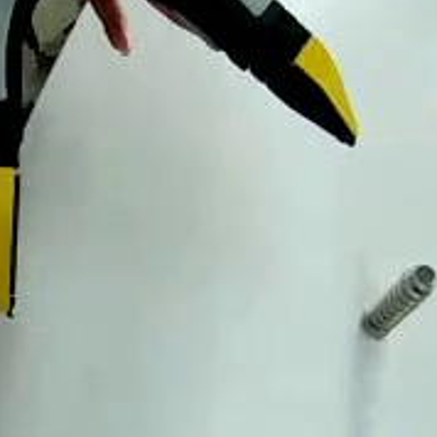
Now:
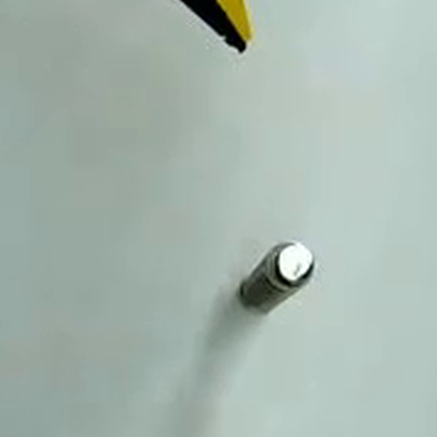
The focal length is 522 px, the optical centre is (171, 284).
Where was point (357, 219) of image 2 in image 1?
[416, 253]
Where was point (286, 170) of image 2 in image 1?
[357, 230]
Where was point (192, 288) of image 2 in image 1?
[325, 334]
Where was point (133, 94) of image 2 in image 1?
[225, 196]
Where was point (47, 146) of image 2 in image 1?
[171, 249]
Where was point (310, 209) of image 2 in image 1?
[384, 254]
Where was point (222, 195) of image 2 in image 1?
[320, 259]
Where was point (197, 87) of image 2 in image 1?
[271, 181]
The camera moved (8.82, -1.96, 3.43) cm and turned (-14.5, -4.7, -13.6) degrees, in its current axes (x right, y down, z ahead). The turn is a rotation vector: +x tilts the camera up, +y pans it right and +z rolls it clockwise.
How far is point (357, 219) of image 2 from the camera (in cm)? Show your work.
Same point in image 1: (416, 253)
Lens distortion: too large to triangulate
Depth by eye ≈ 21.9 cm
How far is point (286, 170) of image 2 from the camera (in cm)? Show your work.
Same point in image 1: (357, 230)
Lens distortion: too large to triangulate
Depth by eye ≈ 22.2 cm
